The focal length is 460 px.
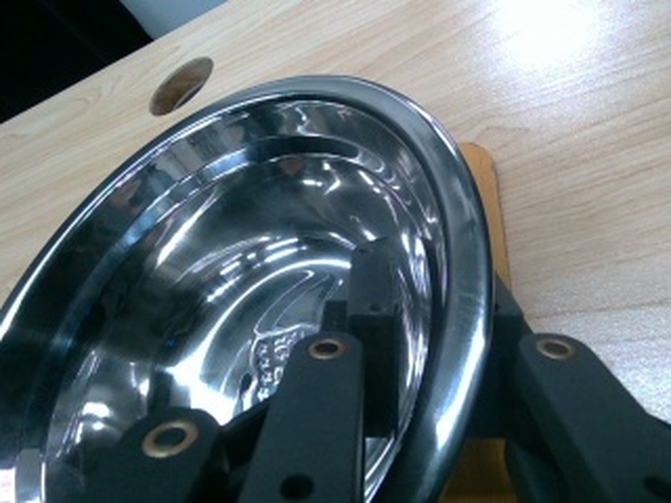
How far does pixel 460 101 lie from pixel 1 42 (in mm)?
1509

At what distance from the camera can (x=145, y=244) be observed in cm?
17.4

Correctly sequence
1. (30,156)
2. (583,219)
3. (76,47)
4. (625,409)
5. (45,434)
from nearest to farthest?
(625,409) → (583,219) → (45,434) → (30,156) → (76,47)

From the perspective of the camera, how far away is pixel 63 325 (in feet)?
0.520

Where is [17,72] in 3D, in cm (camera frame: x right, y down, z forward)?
(-85.6, -48.7, 130.5)

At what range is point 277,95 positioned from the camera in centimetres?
13.1

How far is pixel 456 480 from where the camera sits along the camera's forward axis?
0.268 feet

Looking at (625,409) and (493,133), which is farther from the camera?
(493,133)

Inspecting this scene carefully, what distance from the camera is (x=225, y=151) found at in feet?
0.536

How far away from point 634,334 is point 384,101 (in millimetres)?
77

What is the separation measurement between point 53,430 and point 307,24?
8.66 inches

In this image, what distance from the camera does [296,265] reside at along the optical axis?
6.21 inches

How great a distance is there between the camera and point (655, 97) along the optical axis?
0.407ft

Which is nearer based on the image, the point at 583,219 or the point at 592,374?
the point at 592,374

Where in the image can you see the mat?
[481,172]

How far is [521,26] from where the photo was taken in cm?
16.7

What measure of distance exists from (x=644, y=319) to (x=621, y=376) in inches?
0.57

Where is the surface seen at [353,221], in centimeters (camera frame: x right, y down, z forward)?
(0.6, -0.9, 13.9)
